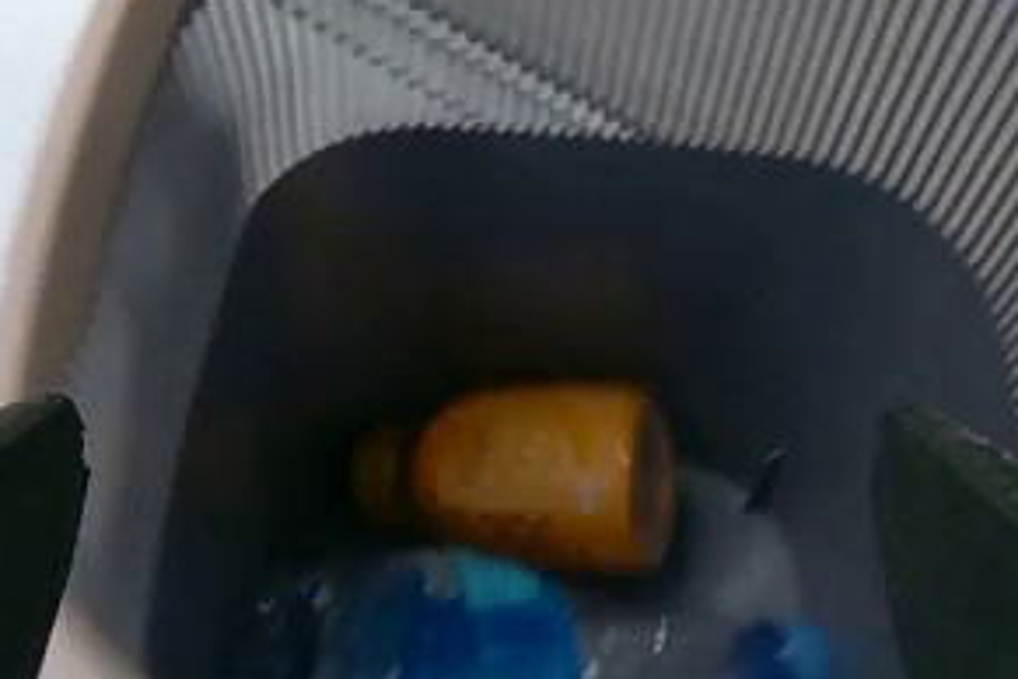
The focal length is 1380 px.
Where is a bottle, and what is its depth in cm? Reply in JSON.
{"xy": [543, 474], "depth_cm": 50.3}
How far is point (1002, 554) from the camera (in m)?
0.108
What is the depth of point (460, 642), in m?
0.468
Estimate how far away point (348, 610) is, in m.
0.492
